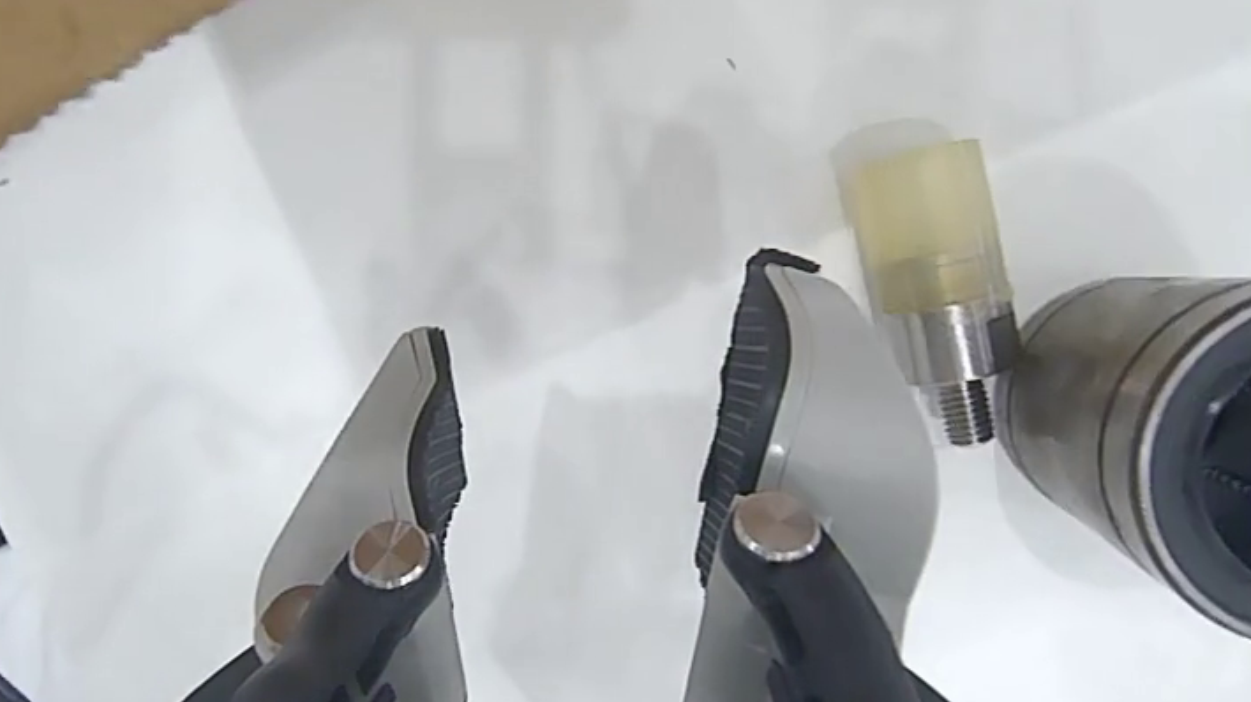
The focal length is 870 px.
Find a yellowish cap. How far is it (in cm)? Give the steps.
Position in the image: (927, 260)
Opposite edges: (898, 125), (974, 444)
Apparent span = sqrt((974 - 898)^2 + (444 - 125)^2) = 328 px
Real span: about 7.0 cm
Distance from the camera = focal length * real span / apparent span = 870 * 7.0 / 328 = 18.6 cm
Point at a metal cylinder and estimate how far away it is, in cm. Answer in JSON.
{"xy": [1246, 452], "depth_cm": 16.1}
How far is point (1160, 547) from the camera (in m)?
0.130
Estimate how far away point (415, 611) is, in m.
0.077
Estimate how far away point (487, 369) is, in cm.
20.8
